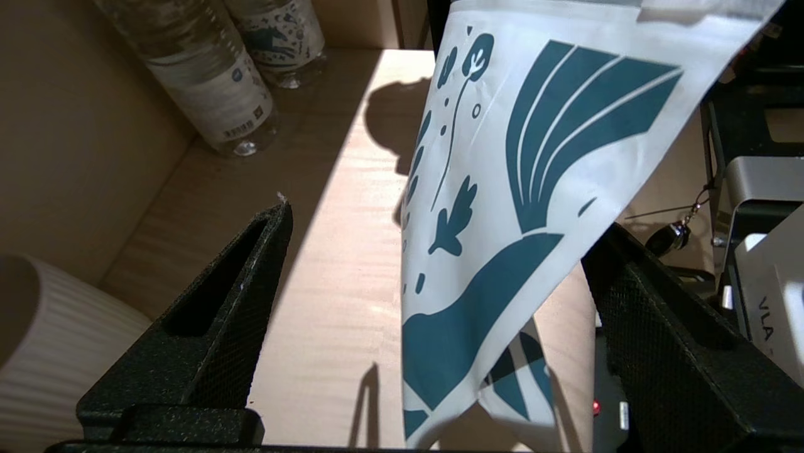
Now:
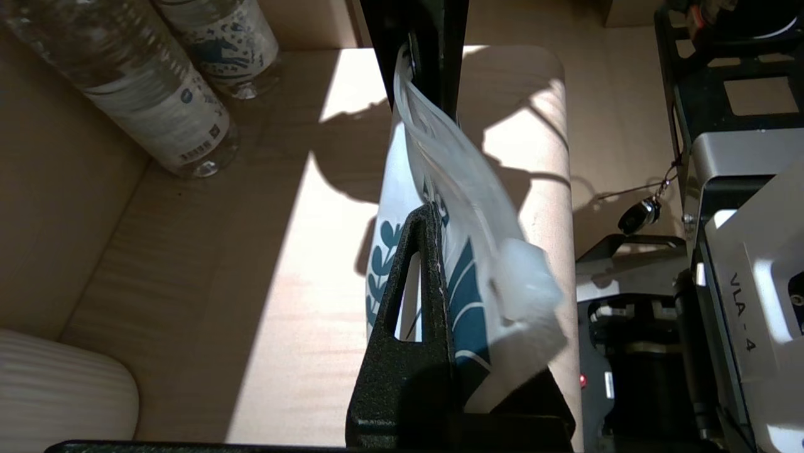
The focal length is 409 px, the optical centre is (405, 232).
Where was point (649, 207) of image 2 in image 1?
[678, 231]
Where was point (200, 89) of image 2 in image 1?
[250, 71]
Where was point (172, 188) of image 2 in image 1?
[212, 164]
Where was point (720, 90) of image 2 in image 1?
[760, 116]
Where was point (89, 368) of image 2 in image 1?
[121, 314]
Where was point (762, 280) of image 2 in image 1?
[793, 303]
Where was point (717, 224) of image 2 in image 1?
[748, 247]
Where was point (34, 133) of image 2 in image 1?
[98, 98]
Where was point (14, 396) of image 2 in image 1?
[56, 323]
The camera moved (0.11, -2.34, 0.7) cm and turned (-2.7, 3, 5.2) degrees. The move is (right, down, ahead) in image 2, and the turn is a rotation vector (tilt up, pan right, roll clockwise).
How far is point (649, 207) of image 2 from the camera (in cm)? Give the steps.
Same point in image 1: (678, 231)
Lens distortion: small
With the camera's turn undone = (678, 231) rotated by (2.7, -3, -5.2) degrees = (647, 189)
Disparity in y = 189 - 207 = -18 px
Pixels from centre = 189 - 232 = -43 px
Depth = (focal length * move down - pixels from centre * move ahead) / disparity = (409 * (-2.34) - (-43) * 0.7) / (-18) = (-957.06 - (-30.1)) / (-18) = -926.96 / (-18) = 51.5 cm
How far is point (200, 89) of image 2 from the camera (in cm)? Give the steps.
Same point in image 1: (250, 71)
Lens distortion: small
With the camera's turn undone = (250, 71) rotated by (2.7, -3, -5.2) degrees = (206, 61)
Disparity in y = 61 - 89 = -28 px
Pixels from centre = 61 - 232 = -171 px
Depth = (focal length * move down - pixels from centre * move ahead) / disparity = (409 * (-2.34) - (-171) * 0.7) / (-28) = (-957.06 - (-119.7)) / (-28) = -837.36 / (-28) = 29.9 cm
